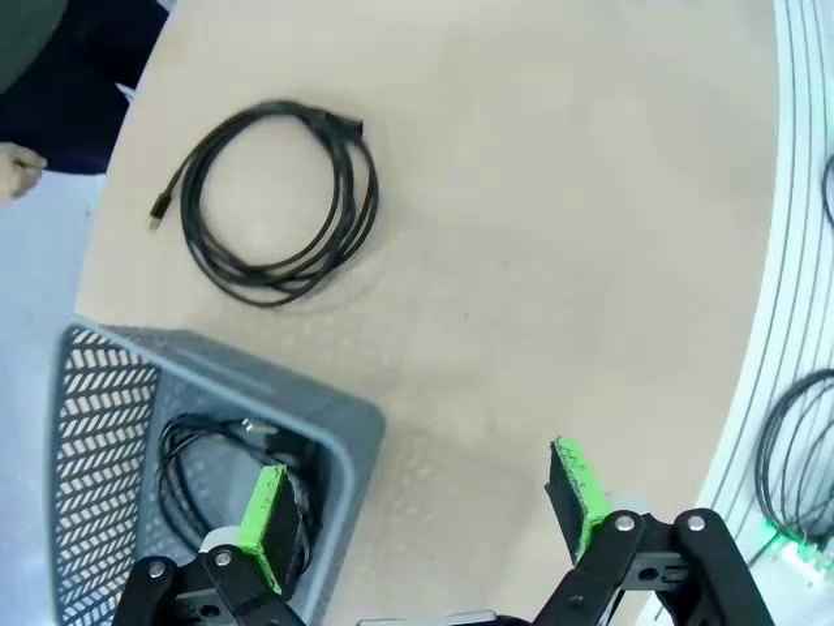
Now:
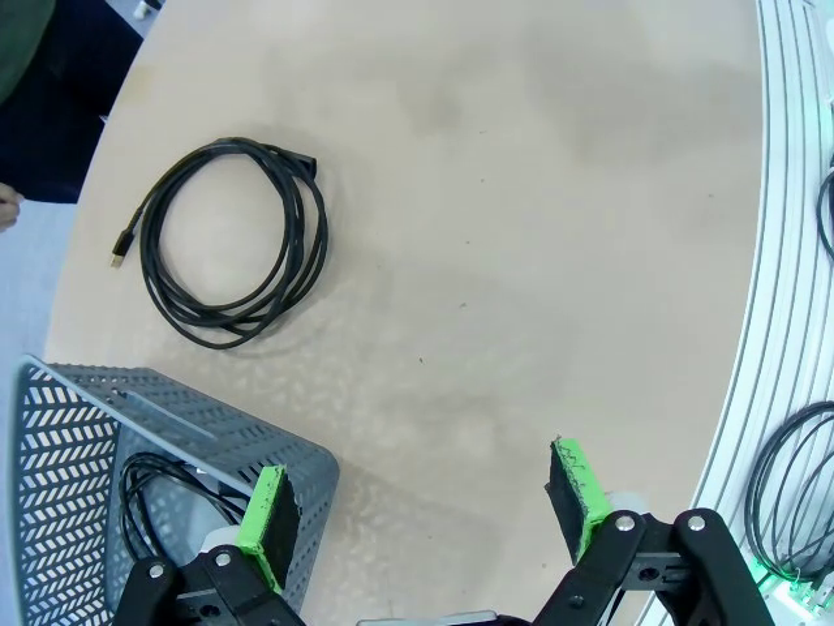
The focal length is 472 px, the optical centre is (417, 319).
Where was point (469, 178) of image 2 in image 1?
[512, 146]
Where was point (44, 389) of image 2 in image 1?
[87, 351]
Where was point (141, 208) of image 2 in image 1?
[180, 170]
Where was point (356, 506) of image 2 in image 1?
[402, 459]
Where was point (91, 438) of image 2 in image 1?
[129, 403]
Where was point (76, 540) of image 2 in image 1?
[110, 509]
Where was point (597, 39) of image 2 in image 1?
[627, 23]
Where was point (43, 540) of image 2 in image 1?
[78, 511]
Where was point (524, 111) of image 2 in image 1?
[562, 86]
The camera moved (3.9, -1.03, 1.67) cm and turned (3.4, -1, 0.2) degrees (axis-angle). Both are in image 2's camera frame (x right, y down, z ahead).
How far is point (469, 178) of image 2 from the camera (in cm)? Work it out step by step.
In image 1: (512, 146)
Lens distortion: too large to triangulate
Depth ~ 31.7 cm
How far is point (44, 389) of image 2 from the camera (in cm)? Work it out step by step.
In image 1: (87, 351)
Lens distortion: too large to triangulate
Depth ~ 26.0 cm
